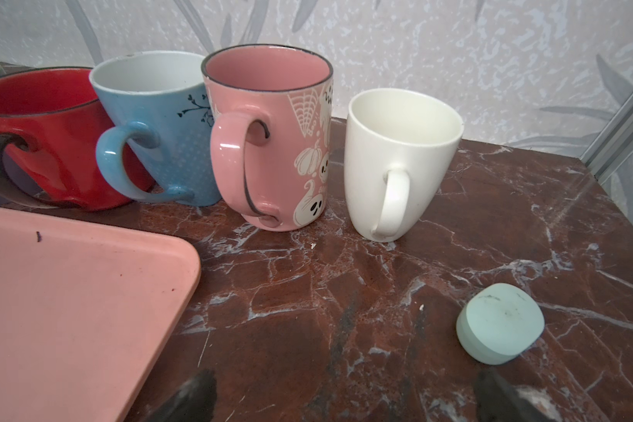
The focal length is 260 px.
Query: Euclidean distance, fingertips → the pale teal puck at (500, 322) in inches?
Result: 5.1
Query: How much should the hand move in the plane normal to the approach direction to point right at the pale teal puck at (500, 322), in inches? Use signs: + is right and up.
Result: 4.2, -1.5
